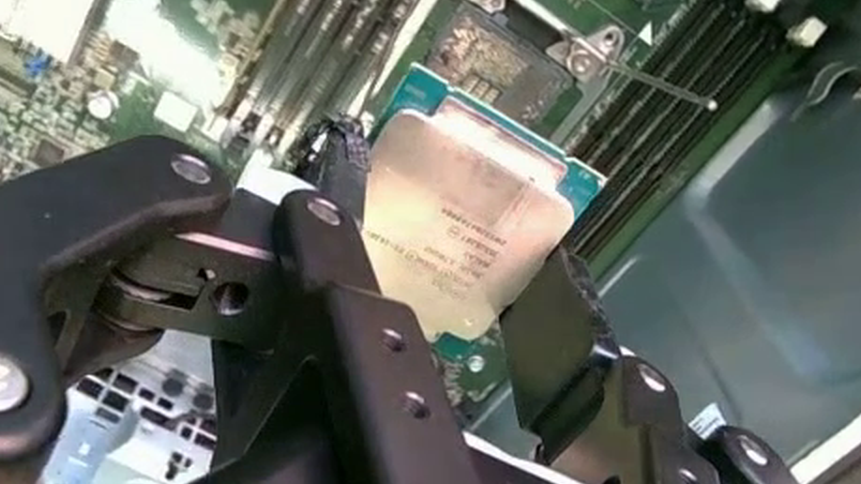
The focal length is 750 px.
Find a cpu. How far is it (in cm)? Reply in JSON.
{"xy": [473, 211], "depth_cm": 15.0}
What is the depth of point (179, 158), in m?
0.109
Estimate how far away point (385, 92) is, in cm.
28.5
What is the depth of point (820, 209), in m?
0.233
